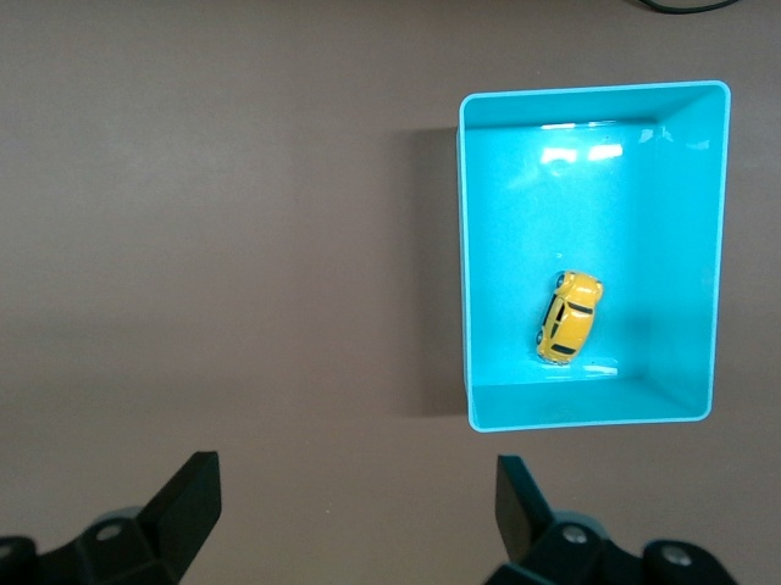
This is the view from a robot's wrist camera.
<question>What is the forward (approach-axis) distance from the jaw tips to the yellow beetle car?
A. 89 mm
B. 357 mm
C. 178 mm
D. 45 mm</question>
<answer>B</answer>
<question>Give me the side offset to the yellow beetle car, measured from the fingertips.
A. 203 mm right
B. 203 mm left</question>
<answer>A</answer>
